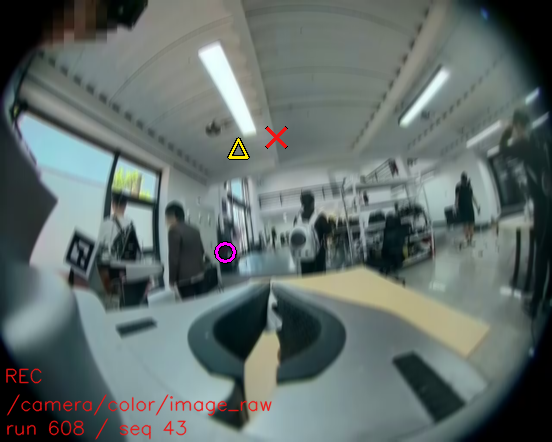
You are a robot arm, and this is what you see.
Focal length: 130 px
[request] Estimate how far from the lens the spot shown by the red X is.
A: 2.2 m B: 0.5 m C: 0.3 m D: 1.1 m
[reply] A
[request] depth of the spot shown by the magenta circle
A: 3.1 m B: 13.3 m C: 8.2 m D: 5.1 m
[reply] A
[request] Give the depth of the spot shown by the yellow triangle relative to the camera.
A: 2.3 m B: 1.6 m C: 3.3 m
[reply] A
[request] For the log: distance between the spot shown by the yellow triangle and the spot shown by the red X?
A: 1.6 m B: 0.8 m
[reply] B
